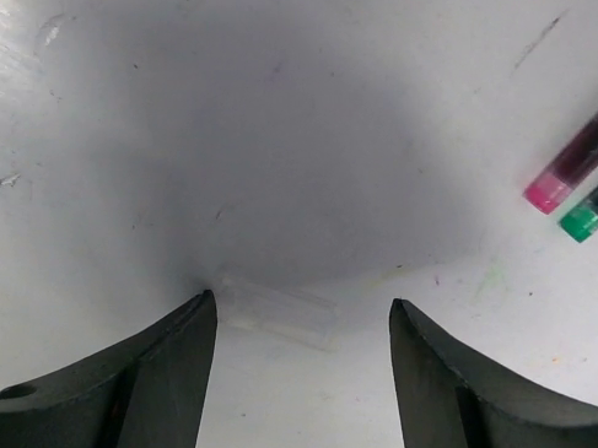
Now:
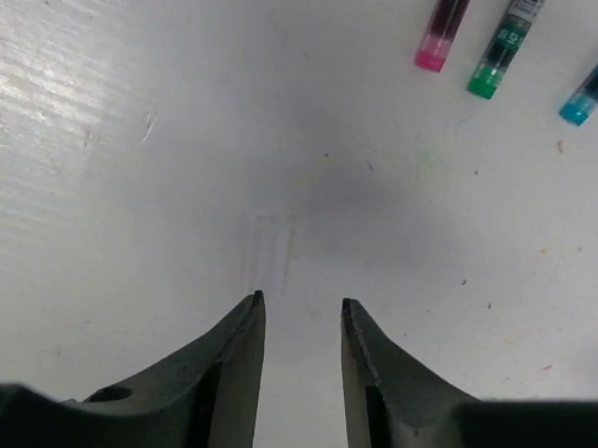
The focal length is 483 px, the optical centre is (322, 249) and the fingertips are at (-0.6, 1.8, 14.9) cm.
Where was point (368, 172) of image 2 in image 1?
[433, 285]
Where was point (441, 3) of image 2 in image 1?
[576, 148]
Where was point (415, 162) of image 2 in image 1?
[480, 280]
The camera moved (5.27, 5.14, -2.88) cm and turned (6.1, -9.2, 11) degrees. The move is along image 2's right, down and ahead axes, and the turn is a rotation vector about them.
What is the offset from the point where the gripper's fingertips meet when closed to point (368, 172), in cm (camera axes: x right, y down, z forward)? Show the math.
In image 1: (433, 285)
Lens distortion: small
Without the rotation = (433, 285) rotated by (-6.1, 9.2, -11) degrees = (530, 309)
Shift in x = 530 - 368 = 162 px
Pixels from centre = 530 - 322 = 208 px
Depth = (focal length * move right - pixels from centre * move ahead) / shift = (483 * 5.27 - 208 * (-2.88)) / 162 = (2545.41 - (-599.04)) / 162 = 3144.45 / 162 = 19.4 cm
Right of the camera = (x - centre x) * depth / focal length = (368 - 322) * 19.4 / 483 = 1.8 cm
Down from the camera = (y - centre y) * depth / focal length = (172 - 249) * 19.4 / 483 = -3.1 cm
Offset = (right, down, depth) - fingertips = (1.8, -3.1, 19.4) - (-0.6, 1.8, 14.9) = (2.4, -4.9, 4.5) cm
Would the fingertips close on that exact spot? no
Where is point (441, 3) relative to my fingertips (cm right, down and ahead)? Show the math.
In image 1: (576, 148)
Lens distortion: small
Without the rotation = (576, 148) rotated by (-6.1, 9.2, -11) degrees = (655, 135)
Shift in x = 655 - 441 = 214 px
Pixels from centre = 655 - 322 = 333 px
Depth = (focal length * move right - pixels from centre * move ahead) / shift = (483 * 5.27 - 333 * (-2.88)) / 214 = (2545.41 - (-959.04)) / 214 = 3504.45 / 214 = 16.4 cm
Right of the camera ~ 4.1 cm
Down from the camera ~ -8.5 cm
Offset = (right, down, depth) - fingertips = (4.1, -8.5, 16.4) - (-0.6, 1.8, 14.9) = (4.7, -10.3, 1.5) cm
Would the fingertips close on that exact spot? no
